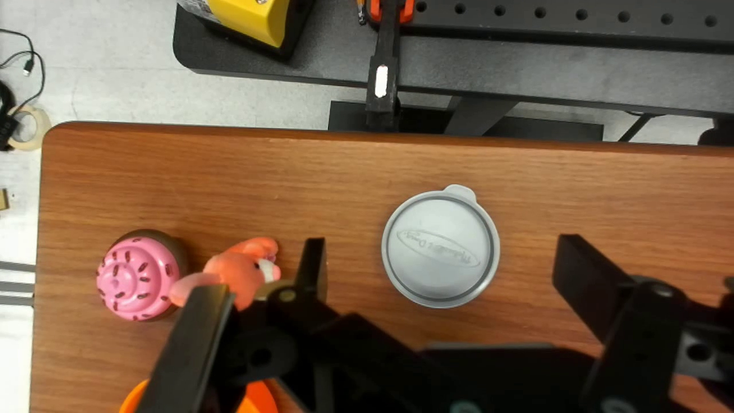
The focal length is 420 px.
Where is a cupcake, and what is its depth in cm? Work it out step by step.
Pixel: (138, 279)
Endpoints: (123, 319), (157, 231)
Size in the image = √((157 - 123)² + (319 - 231)²) = 94 px
True size ≈ 4.9 cm
Depth = focal length × true size / size in the image = 420 × 4.9 / 94 = 21.9 cm
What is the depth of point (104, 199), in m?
0.27
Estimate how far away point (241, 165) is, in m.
0.27
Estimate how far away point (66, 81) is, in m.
1.11
